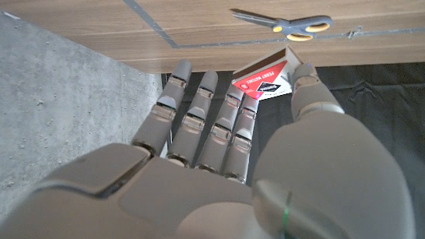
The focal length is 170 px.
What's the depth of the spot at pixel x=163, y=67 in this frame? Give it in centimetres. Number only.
65
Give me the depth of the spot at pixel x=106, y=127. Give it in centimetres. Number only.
53
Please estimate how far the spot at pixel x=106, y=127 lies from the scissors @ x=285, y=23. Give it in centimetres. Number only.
52
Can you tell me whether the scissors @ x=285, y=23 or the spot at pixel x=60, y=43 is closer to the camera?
scissors @ x=285, y=23
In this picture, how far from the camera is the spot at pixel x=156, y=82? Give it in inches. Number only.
31
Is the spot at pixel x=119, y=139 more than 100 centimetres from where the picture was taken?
no
